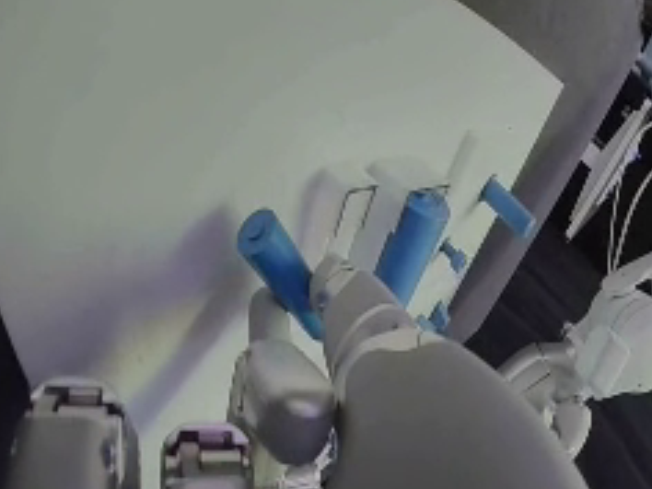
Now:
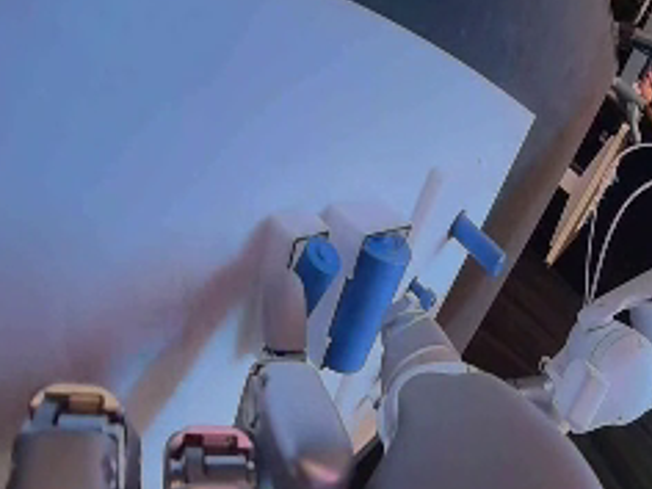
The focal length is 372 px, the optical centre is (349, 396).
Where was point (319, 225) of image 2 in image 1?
[367, 179]
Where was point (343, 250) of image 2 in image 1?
[388, 204]
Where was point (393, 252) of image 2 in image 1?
[434, 209]
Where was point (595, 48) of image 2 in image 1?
[621, 23]
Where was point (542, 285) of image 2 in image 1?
[561, 261]
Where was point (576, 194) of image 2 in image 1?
[597, 168]
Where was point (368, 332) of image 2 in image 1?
[407, 289]
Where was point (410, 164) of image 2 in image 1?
[448, 126]
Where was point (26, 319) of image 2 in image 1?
[94, 252]
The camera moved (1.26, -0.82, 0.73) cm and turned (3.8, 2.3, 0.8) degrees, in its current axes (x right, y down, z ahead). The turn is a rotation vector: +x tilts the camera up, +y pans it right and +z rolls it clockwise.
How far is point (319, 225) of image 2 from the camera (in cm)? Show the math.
Same point in image 1: (367, 179)
Lens distortion: too large to triangulate
Depth ≈ 13.7 cm
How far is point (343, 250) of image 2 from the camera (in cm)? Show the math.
Same point in image 1: (388, 204)
Lens distortion: too large to triangulate
Depth ≈ 14.9 cm
